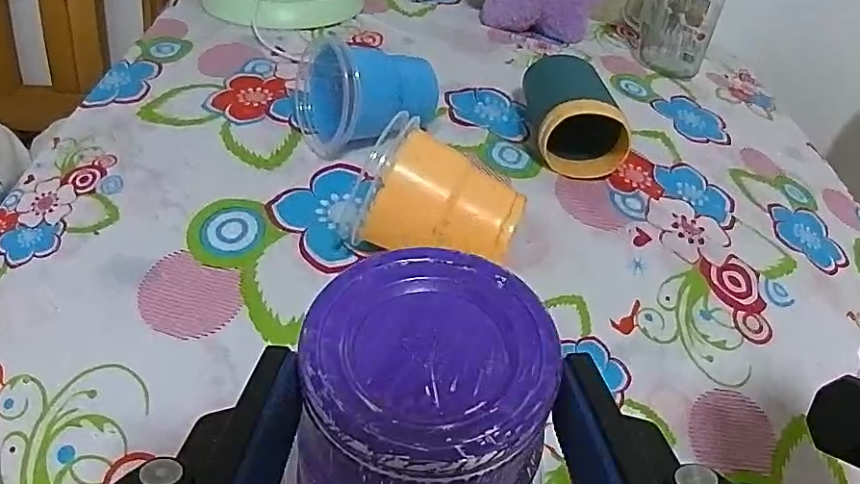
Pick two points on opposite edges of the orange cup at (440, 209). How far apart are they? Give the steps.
Physical span ≈ 7.9 cm
Edges: (365, 172), (508, 243)
Apparent span = √((508 - 365)² + (243 - 172)²) = 160 px
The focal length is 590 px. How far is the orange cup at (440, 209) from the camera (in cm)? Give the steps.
Distance = focal length · physical span / apparent span = 590 · 7.9 / 160 = 29.1 cm
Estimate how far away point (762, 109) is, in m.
0.599
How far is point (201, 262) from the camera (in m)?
0.304
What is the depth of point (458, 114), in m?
0.463
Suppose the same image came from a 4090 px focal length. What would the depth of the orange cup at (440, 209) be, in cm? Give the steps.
Distance = focal length · physical span / apparent span = 4090 · 7.9 / 160 = 201.9 cm
